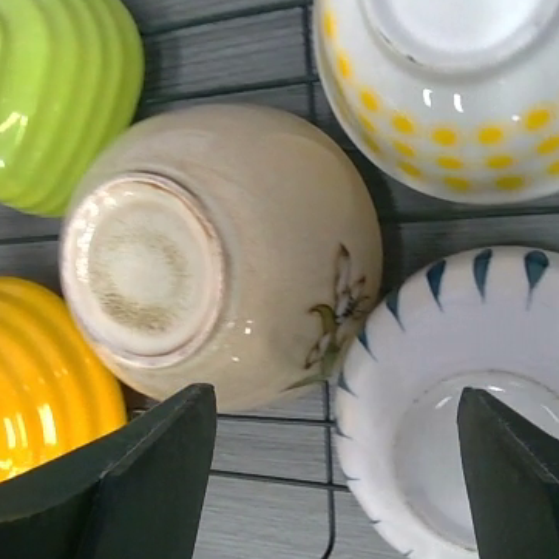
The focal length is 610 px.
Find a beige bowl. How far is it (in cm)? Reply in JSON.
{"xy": [221, 235], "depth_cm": 17.0}
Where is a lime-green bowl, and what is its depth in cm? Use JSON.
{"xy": [5, 65], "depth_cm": 20.4}
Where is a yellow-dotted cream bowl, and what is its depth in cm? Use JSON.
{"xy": [488, 81], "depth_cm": 14.7}
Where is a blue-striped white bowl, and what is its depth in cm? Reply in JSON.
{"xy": [525, 325], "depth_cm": 15.9}
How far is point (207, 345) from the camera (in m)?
0.178
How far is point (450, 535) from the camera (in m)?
0.168
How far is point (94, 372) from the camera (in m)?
0.256
